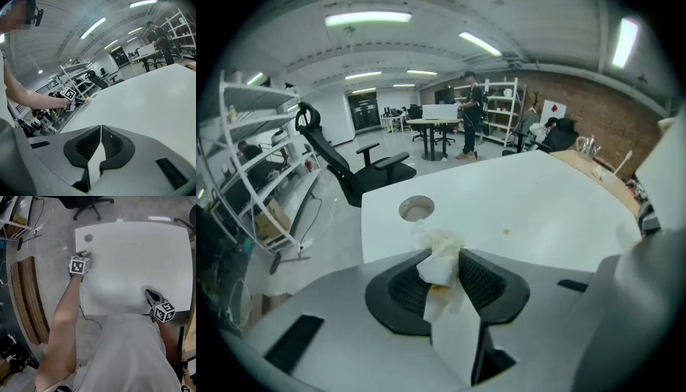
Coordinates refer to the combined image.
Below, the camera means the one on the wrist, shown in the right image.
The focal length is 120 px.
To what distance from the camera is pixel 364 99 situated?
4.250 metres

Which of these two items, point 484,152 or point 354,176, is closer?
point 354,176

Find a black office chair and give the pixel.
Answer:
(345,164)

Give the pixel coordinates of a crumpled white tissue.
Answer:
(438, 261)

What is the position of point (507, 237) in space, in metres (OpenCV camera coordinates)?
(0.087, 0.059, 0.142)

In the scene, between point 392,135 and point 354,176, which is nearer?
point 354,176

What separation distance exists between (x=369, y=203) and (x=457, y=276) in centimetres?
18.9

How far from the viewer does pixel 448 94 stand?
10.149ft

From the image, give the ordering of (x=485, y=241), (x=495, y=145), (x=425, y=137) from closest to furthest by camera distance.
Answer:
1. (x=485, y=241)
2. (x=425, y=137)
3. (x=495, y=145)

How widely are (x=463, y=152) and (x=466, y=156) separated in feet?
0.768

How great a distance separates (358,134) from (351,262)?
7164 mm

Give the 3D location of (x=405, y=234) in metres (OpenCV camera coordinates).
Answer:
(-0.051, 0.054, 0.147)

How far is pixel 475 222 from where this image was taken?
0.164 metres

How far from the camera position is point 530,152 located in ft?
1.517

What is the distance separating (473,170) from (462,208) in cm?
14.0

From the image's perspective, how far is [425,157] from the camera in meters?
2.294

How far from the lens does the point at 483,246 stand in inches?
5.30

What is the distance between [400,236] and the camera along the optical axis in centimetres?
14.4

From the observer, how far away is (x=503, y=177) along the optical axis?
26.1 centimetres
